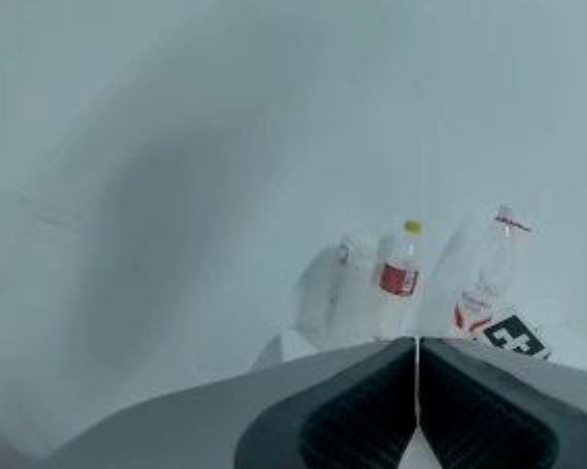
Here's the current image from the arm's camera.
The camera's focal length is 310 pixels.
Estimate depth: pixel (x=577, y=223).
Around 58.7 centimetres.
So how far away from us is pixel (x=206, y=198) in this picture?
Around 50.8 centimetres.
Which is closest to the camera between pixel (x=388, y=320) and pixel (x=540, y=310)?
Pixel (x=388, y=320).
